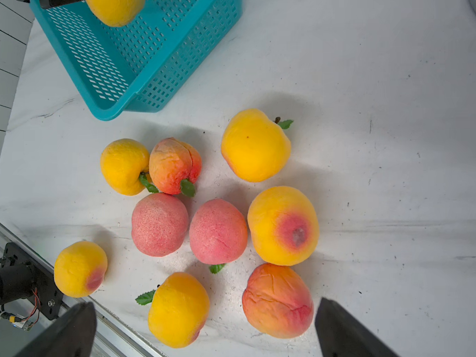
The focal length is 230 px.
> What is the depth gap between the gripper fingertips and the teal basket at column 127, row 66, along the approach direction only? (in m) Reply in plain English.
0.385 m in the pointing direction.
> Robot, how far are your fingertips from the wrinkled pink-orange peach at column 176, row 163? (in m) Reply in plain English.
approx 0.212 m
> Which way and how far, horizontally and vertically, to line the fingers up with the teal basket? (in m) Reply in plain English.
0.136 m left and 0.076 m up, then it's aligned.
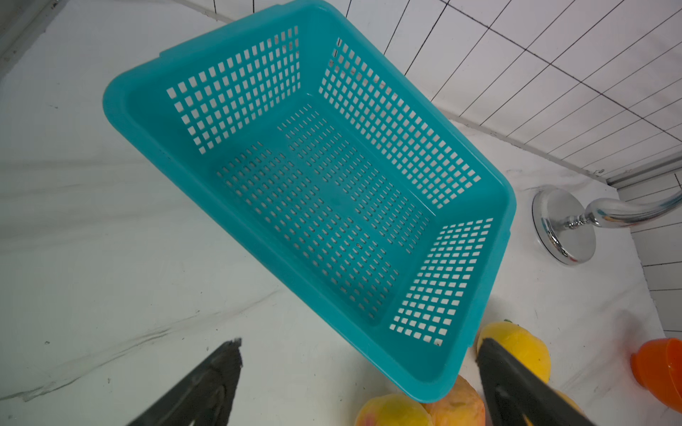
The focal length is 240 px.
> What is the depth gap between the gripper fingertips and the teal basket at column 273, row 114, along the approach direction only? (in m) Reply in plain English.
0.289 m in the pointing direction.
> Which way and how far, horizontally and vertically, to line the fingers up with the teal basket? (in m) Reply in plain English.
0.108 m left and 0.054 m up, then it's aligned.
